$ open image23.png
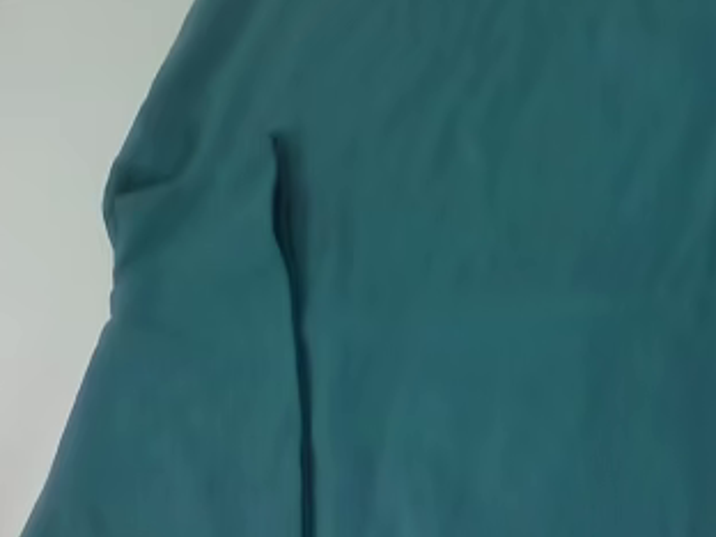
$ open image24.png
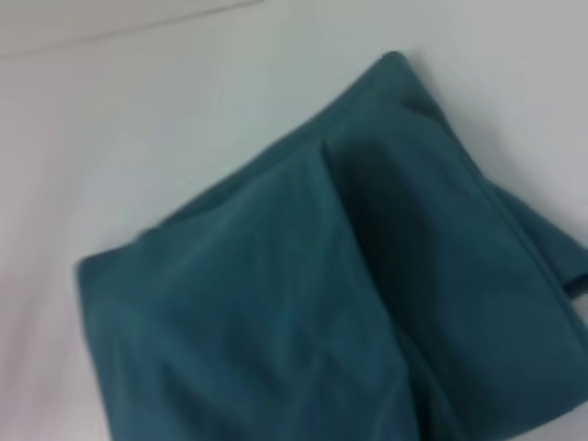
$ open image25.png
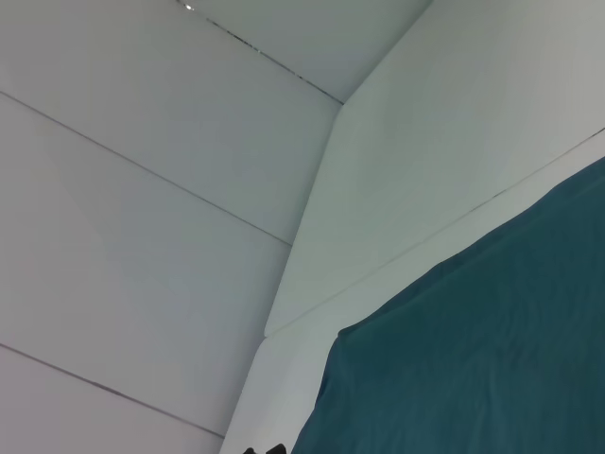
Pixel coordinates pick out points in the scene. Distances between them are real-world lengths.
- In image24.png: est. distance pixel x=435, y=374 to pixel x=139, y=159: 30 centimetres
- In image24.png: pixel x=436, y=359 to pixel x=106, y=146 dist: 34 centimetres
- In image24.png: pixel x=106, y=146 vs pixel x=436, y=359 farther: pixel x=106, y=146
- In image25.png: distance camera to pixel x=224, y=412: 99 centimetres
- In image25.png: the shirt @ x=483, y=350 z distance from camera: 44 centimetres
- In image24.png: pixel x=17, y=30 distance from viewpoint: 63 centimetres
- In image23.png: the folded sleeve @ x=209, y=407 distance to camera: 47 centimetres
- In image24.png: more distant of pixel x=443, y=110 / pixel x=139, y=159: pixel x=139, y=159
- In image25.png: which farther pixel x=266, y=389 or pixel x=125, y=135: pixel x=125, y=135
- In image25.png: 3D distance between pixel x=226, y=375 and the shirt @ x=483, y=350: 66 centimetres
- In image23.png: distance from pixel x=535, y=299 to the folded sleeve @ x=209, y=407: 13 centimetres
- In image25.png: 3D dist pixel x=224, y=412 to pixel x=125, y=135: 54 centimetres
